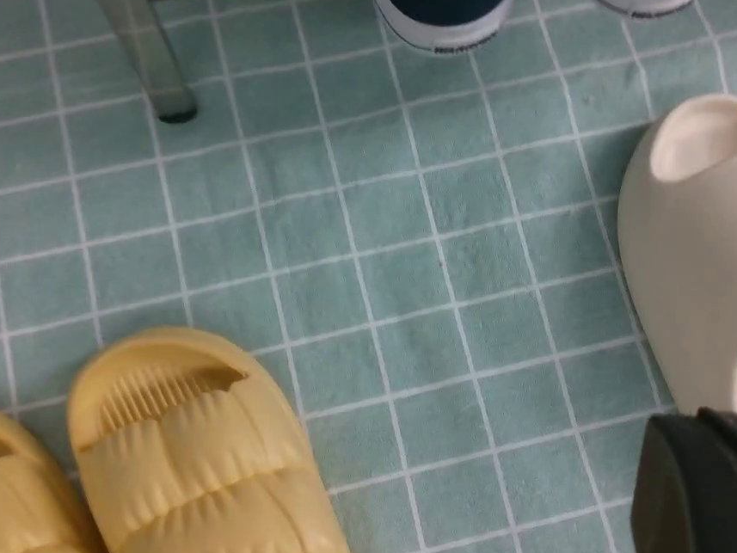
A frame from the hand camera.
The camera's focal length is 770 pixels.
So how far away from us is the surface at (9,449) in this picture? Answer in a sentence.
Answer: Along the camera's viewing axis, the surface at (9,449) is 38.8 centimetres out.
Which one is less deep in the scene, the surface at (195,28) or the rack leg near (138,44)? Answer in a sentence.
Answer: Between the surface at (195,28) and the rack leg near (138,44), the one closer to the camera is the rack leg near (138,44).
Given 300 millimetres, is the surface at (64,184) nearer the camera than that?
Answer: no
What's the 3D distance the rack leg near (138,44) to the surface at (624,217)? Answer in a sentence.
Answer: The distance of the rack leg near (138,44) from the surface at (624,217) is about 26.6 centimetres.
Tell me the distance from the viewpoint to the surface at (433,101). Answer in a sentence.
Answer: From where the picture was taken, the surface at (433,101) is about 45.9 centimetres away.
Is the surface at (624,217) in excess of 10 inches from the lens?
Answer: yes
